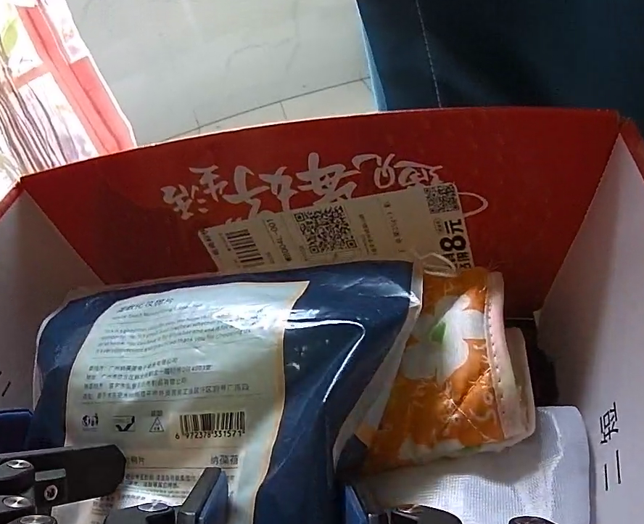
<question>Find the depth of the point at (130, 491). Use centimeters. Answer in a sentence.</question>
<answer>The z-distance from the camera to the point at (130, 491) is 15.5 centimeters.</answer>
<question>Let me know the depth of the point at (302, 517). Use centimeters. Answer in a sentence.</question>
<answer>Measured from the camera, the point at (302, 517) is 11.6 centimeters away.</answer>
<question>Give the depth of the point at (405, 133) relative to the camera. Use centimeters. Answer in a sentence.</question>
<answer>Along the camera's viewing axis, the point at (405, 133) is 21.4 centimeters out.</answer>
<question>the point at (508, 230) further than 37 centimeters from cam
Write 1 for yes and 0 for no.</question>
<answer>0</answer>
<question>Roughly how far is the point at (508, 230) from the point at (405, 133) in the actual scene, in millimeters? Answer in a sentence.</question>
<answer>A straight line from the point at (508, 230) to the point at (405, 133) would be 63 millimeters long.</answer>
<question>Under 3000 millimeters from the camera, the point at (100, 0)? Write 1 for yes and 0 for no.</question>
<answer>1</answer>
